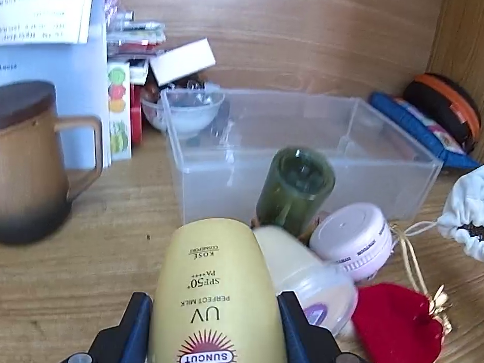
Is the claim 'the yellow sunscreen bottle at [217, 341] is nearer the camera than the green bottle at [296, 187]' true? yes
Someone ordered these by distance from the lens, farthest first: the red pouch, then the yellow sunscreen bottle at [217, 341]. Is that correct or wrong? correct
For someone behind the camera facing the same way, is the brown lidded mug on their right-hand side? no
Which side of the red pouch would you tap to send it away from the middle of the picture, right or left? left
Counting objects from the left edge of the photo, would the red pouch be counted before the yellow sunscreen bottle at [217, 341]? no
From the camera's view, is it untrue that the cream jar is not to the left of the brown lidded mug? no
